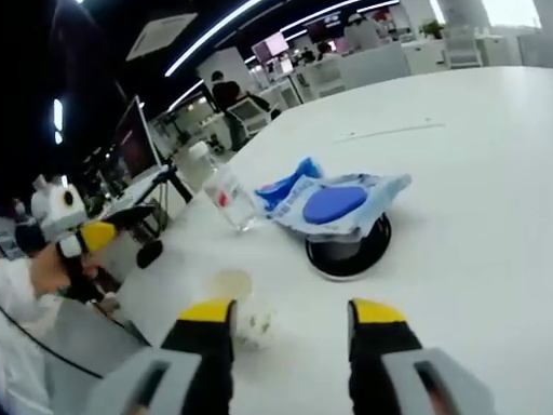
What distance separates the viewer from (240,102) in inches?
103.95

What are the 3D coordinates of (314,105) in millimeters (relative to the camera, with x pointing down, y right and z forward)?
(-492, 180, 1001)

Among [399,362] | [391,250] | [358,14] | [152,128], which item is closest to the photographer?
[399,362]

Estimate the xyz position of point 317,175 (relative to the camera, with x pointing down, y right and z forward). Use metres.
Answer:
(-0.061, 0.077, 0.425)

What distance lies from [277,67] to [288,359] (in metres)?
3.949

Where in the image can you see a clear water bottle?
(228, 198)

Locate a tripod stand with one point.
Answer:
(144, 227)

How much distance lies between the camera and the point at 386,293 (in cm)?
19.9

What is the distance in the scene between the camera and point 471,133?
0.298 metres

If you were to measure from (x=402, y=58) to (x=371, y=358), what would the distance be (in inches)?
57.38

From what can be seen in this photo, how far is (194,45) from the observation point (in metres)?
3.618

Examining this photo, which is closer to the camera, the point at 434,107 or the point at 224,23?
the point at 434,107

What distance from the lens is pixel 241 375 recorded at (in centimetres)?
19.6

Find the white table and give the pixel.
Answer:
[496, 189]

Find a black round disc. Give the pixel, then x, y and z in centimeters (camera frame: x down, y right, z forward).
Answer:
(347, 252), at (5.4, 8.5, 25.9)

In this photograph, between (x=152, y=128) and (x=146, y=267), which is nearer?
(x=146, y=267)

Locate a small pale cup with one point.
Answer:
[241,311]

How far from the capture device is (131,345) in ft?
0.999

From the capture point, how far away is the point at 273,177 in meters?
0.548

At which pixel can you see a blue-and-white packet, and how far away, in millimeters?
(339, 202), 288 millimeters

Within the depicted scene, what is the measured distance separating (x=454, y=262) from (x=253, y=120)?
2969 mm

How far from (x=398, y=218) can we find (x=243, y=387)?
0.903ft

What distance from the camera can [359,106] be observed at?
2.283 ft
